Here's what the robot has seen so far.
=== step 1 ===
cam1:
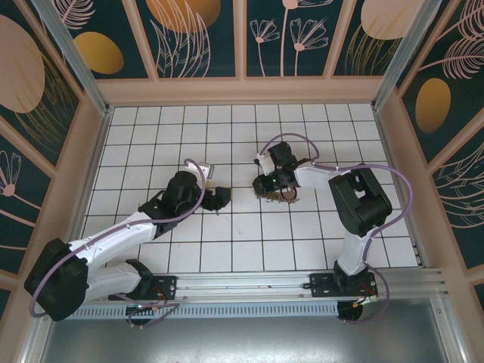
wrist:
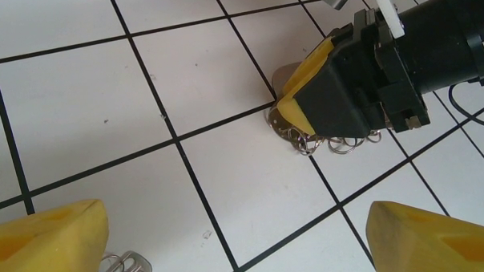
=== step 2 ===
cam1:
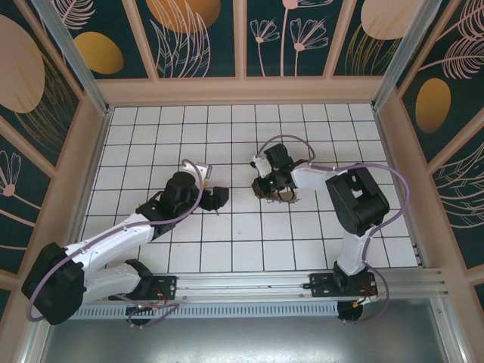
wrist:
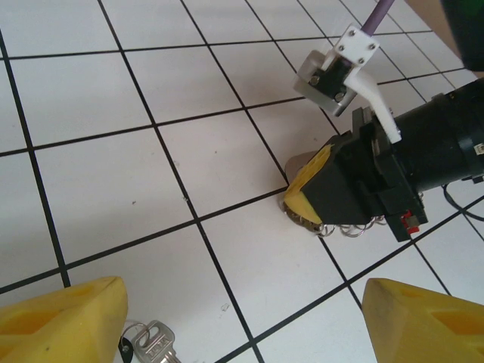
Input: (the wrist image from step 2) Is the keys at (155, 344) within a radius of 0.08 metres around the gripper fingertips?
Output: no
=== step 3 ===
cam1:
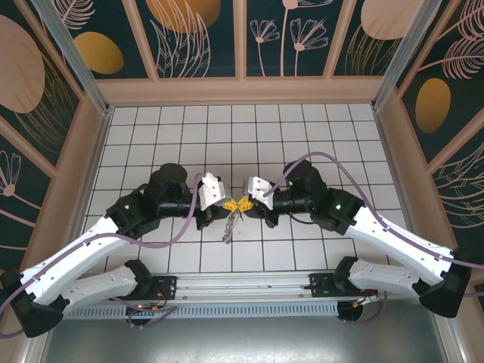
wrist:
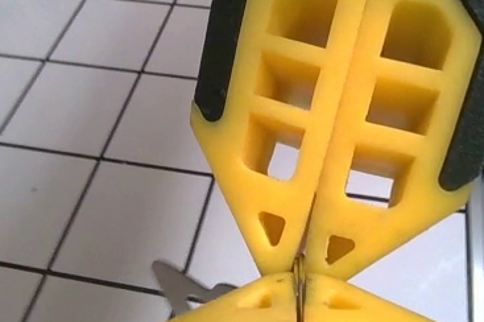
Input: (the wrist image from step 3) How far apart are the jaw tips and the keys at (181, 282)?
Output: approx. 0.298 metres
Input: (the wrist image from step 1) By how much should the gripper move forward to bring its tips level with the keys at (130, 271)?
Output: approx. 0.055 metres
